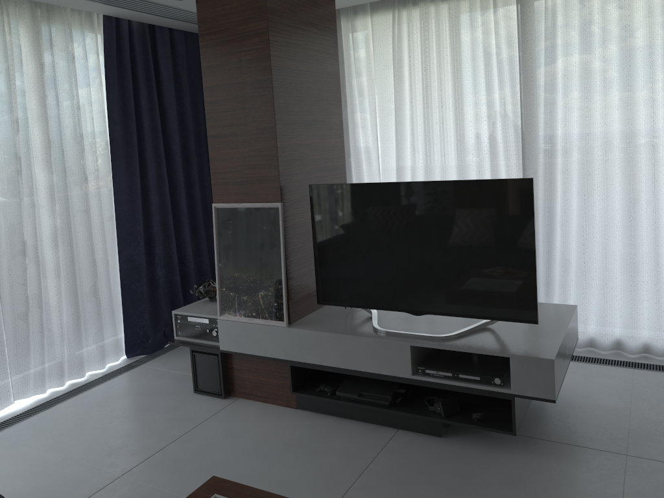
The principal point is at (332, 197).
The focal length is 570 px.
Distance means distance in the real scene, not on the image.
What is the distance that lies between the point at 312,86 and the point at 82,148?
67.5 inches

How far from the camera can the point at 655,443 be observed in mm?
2707

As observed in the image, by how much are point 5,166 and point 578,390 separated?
146 inches

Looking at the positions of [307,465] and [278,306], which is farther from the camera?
[278,306]

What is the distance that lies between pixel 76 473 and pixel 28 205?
5.66 ft

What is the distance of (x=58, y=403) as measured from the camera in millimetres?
3607

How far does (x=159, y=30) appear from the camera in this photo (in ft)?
15.3

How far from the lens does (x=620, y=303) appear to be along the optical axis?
12.5 ft

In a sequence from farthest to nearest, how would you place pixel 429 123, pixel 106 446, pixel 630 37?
pixel 429 123 > pixel 630 37 > pixel 106 446

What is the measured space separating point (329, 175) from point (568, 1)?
6.31ft

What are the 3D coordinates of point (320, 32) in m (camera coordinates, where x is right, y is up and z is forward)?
(-0.08, 1.04, 3.60)

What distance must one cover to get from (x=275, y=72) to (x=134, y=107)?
178 cm

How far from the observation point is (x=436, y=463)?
267cm

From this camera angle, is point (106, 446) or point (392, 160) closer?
point (106, 446)

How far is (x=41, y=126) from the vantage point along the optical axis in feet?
12.3

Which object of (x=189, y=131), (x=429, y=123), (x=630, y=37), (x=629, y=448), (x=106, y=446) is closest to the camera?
(x=629, y=448)

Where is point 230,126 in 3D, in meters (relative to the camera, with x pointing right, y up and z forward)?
(-0.59, 0.42, 3.32)

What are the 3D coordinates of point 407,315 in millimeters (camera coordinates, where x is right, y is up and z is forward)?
(434, -676, 3292)

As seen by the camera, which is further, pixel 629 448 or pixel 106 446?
pixel 106 446

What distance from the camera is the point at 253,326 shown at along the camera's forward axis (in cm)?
333

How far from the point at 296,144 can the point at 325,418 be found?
1552mm

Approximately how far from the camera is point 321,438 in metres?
2.96

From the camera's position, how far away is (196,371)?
3609 mm
